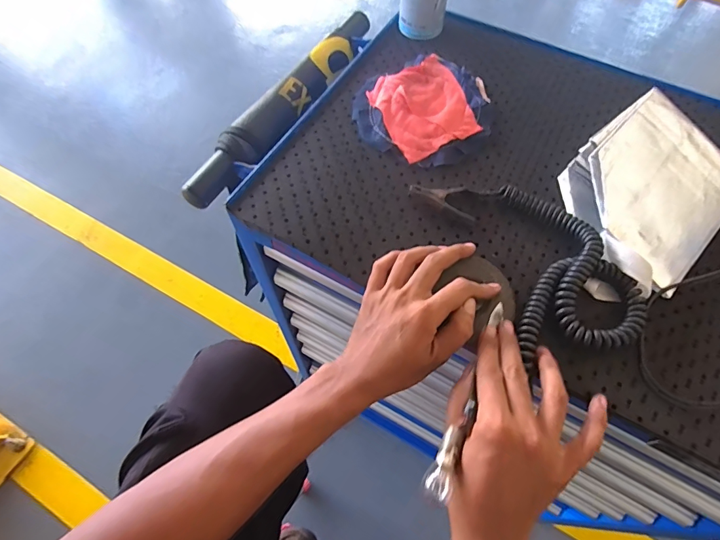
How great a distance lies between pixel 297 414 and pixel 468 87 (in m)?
0.454

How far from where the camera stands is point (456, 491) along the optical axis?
0.331 meters

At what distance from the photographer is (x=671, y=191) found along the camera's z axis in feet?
1.468

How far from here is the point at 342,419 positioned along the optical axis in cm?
37.5

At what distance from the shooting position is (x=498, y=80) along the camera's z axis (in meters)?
0.574

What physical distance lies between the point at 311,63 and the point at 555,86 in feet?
1.157

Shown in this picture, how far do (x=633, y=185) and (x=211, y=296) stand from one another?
1385 mm

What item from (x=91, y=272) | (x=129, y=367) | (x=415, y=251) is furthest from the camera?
(x=129, y=367)

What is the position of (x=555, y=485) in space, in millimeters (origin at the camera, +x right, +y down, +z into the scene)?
(154, 169, 330)

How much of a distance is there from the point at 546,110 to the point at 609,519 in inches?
25.63

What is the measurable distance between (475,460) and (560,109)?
0.466 meters

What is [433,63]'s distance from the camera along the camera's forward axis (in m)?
0.568

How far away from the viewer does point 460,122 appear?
523mm

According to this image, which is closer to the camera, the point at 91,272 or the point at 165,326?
the point at 91,272

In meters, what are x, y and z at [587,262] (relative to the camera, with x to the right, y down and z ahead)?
(0.227, -0.008, 0.418)

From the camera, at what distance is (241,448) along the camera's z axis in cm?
35.3

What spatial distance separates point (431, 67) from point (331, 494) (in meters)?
1.040

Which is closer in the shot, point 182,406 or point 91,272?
point 182,406

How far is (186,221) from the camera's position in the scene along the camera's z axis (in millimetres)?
1738

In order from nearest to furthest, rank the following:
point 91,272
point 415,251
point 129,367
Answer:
point 415,251 < point 91,272 < point 129,367

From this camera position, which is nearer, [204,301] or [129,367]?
[204,301]

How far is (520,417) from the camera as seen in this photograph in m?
0.326

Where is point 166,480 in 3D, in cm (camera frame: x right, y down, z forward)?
(-15.7, 17.1, 34.7)
